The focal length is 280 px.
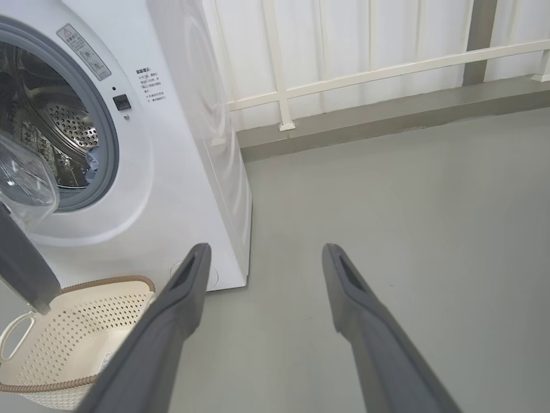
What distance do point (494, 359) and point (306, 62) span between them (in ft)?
3.50

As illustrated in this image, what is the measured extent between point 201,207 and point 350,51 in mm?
952

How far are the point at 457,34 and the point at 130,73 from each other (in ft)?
4.09

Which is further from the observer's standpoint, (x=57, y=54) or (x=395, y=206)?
(x=395, y=206)

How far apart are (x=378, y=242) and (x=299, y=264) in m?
0.20

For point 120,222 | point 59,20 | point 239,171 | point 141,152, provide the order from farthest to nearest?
point 239,171, point 120,222, point 141,152, point 59,20

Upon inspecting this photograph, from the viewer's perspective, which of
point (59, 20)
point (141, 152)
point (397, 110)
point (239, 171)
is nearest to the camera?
point (59, 20)

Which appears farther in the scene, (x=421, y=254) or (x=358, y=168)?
(x=358, y=168)

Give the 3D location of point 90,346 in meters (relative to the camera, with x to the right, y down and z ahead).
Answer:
(-0.403, 0.307, 0.586)

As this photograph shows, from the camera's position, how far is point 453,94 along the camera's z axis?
122.4 cm

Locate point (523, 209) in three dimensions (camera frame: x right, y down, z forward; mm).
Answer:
(593, 6, 694)

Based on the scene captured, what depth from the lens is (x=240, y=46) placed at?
105.1 cm

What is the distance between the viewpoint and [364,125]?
3.848ft

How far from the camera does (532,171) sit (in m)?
0.81

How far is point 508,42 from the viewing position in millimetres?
1103

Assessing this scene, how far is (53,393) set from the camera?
380 mm

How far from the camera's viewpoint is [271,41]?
1029 mm

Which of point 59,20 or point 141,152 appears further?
point 141,152

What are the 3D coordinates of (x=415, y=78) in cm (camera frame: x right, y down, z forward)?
(59.2, -54.0, 121.9)

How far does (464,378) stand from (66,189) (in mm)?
756

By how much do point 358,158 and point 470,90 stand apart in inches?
24.07

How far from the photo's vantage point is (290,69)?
44.17 inches

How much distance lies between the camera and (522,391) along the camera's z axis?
39.6 cm
